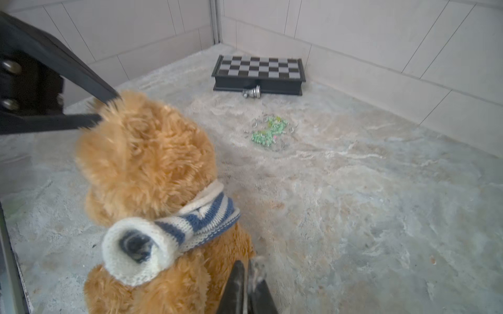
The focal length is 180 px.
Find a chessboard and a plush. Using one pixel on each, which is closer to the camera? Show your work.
Chessboard: at (240, 72), depth ~ 48.3 cm
Plush: at (145, 155), depth ~ 11.8 cm
Depths: 11.8 < 48.3
Closer to the camera: plush
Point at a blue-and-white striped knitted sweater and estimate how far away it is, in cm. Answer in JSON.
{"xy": [142, 246], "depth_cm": 11.6}
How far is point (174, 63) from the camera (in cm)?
59.1
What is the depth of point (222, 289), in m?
0.159
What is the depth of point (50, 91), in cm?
13.0
